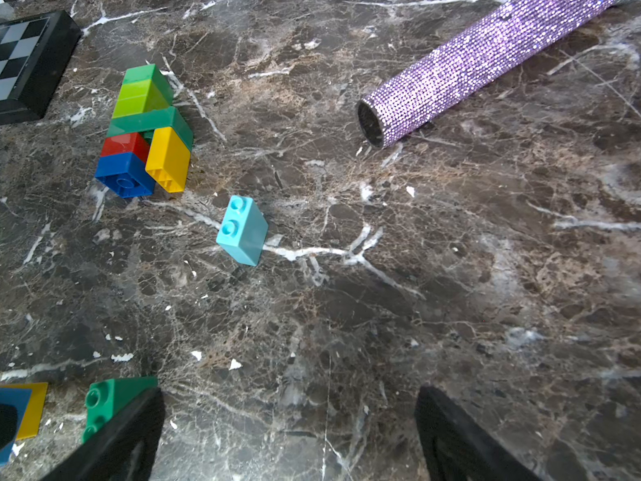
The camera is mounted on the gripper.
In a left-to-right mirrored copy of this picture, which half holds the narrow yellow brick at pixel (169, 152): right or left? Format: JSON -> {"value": "right"}
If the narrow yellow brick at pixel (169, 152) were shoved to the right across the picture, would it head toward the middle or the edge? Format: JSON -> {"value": "the middle"}
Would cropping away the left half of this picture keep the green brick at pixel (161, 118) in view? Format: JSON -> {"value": "no"}
